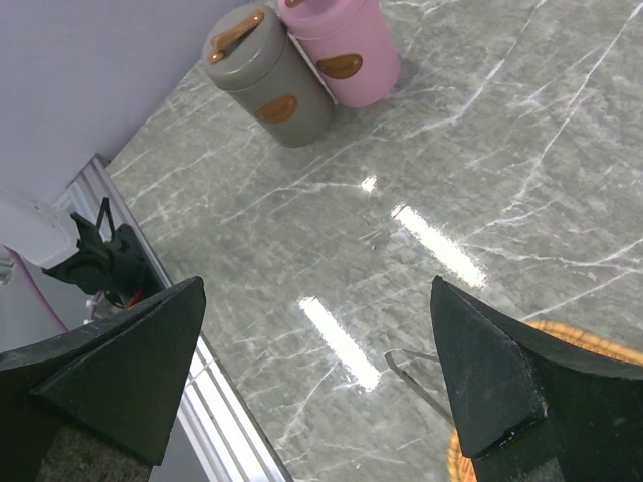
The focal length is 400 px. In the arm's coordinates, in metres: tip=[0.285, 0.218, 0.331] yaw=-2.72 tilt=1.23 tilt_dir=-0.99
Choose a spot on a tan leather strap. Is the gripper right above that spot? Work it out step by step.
Tan leather strap: at (222, 42)
Going straight down, the gripper lands at: (443, 343)
Error right in the picture ~ -0.189 m
Error up in the picture ~ 0.321 m
Picture right, in the arm's axes = (cos(yaw), sin(yaw)) = (cos(-2.72), sin(-2.72)) = (-0.912, -0.409)
Picture up, in the arm's axes = (-sin(yaw), cos(yaw)) = (0.409, -0.912)
Move = error right * picture right + error up * picture up = -0.189 * (-0.912, -0.409) + 0.321 * (0.409, -0.912) = (0.304, -0.215) m
New position = tip + move = (0.285, 0.218) + (0.304, -0.215) = (0.589, 0.003) m
Length of the move = sqrt(0.304**2 + (-0.215)**2) = 0.372 m
Lined up (within 0.02 m)? 0.372 >= 0.02, so no
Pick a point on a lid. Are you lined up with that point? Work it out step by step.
Lid: at (244, 45)
Going straight down, the gripper lands at: (443, 343)
Error right in the picture ~ -0.164 m
Error up in the picture ~ 0.314 m
Picture right, in the arm's axes = (cos(yaw), sin(yaw)) = (cos(-2.72), sin(-2.72)) = (-0.912, -0.409)
Picture up, in the arm's axes = (-sin(yaw), cos(yaw)) = (0.409, -0.912)
Move = error right * picture right + error up * picture up = -0.164 * (-0.912, -0.409) + 0.314 * (0.409, -0.912) = (0.278, -0.219) m
New position = tip + move = (0.285, 0.218) + (0.278, -0.219) = (0.563, -0.001) m
Length of the move = sqrt(0.278**2 + (-0.219)**2) = 0.354 m
Lined up (within 0.02 m)? 0.354 >= 0.02, so no
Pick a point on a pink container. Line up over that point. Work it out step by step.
Pink container: at (343, 34)
Going straight down, the gripper lands at: (443, 343)
Error right in the picture ~ -0.062 m
Error up in the picture ~ 0.325 m
Picture right, in the arm's axes = (cos(yaw), sin(yaw)) = (cos(-2.72), sin(-2.72)) = (-0.912, -0.409)
Picture up, in the arm's axes = (-sin(yaw), cos(yaw)) = (0.409, -0.912)
Move = error right * picture right + error up * picture up = -0.062 * (-0.912, -0.409) + 0.325 * (0.409, -0.912) = (0.189, -0.271) m
New position = tip + move = (0.285, 0.218) + (0.189, -0.271) = (0.474, -0.053) m
Length of the move = sqrt(0.189**2 + (-0.271)**2) = 0.330 m
Already lined up (within 0.02 m)? 0.330 >= 0.02, so no
